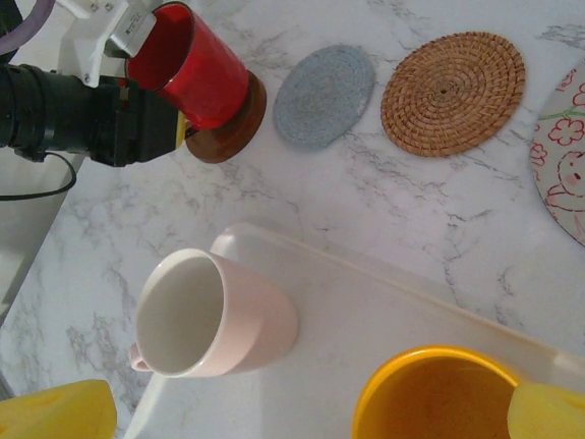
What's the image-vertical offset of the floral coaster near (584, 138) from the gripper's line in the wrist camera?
Up 1.2 inches
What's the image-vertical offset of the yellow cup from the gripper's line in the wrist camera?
Down 5.0 inches
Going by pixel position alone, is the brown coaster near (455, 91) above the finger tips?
Yes
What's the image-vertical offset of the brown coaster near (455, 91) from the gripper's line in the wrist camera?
Up 2.1 inches
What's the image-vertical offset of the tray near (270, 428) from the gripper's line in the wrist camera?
Down 7.2 inches
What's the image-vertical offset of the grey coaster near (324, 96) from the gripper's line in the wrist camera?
Up 1.8 inches
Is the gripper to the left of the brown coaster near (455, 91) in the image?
Yes
